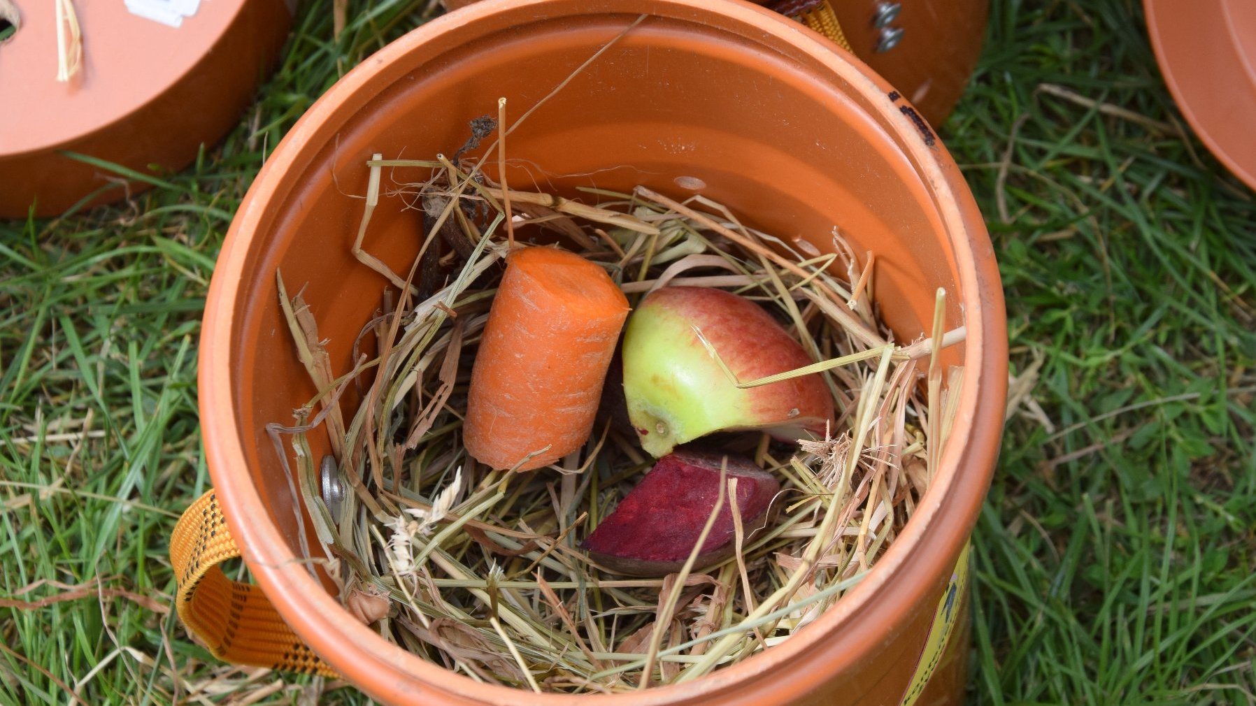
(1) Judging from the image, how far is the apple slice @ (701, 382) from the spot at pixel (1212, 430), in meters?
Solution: 0.219 meters
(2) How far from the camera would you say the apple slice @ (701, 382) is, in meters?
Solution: 0.399 meters
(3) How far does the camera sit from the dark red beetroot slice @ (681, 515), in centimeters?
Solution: 40.0 centimeters
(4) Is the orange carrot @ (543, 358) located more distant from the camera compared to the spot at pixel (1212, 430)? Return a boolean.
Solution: false
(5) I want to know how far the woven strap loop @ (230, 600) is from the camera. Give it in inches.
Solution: 16.1 inches
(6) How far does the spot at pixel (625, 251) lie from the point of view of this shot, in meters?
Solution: 0.442 meters
